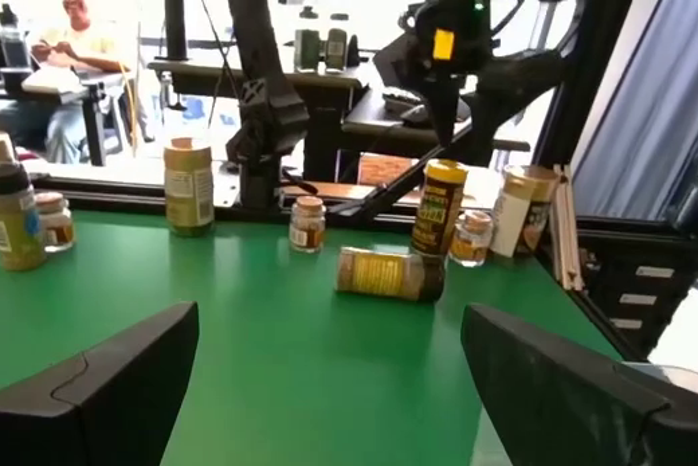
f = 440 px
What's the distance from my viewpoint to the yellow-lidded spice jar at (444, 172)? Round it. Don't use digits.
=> Forty-eight centimetres
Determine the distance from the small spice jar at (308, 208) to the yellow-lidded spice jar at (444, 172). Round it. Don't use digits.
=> Sixteen centimetres
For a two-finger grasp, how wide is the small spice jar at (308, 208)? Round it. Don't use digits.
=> Four centimetres
